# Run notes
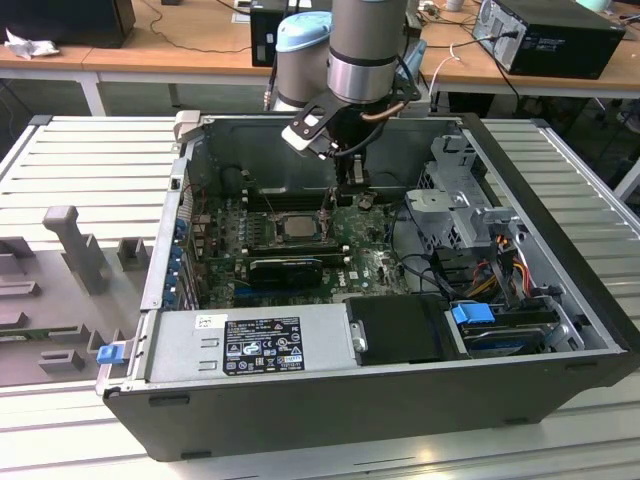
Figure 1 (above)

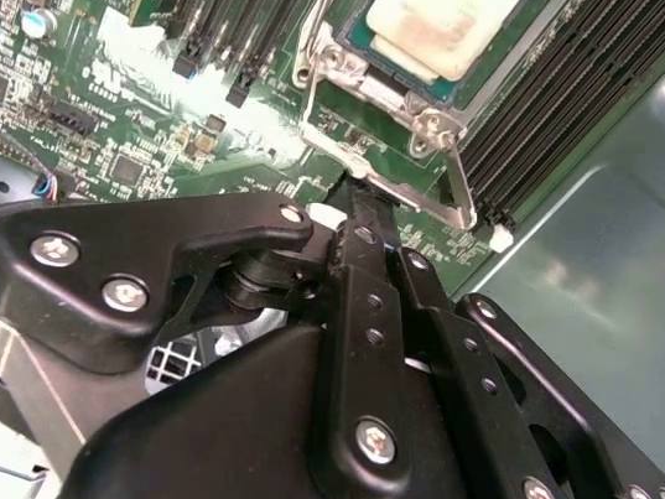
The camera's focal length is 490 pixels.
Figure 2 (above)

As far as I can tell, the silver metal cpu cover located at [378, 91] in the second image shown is 185 millimeters from the camera.
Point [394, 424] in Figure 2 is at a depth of 68 millimeters.
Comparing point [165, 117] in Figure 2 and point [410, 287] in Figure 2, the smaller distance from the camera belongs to point [410, 287] in Figure 2.
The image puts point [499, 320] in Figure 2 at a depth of 118 millimeters.
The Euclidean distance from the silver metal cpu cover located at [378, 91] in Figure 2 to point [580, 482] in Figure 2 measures 142 millimeters.
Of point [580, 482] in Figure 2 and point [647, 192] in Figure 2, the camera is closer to point [580, 482] in Figure 2.
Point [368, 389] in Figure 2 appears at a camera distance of 71 millimeters.
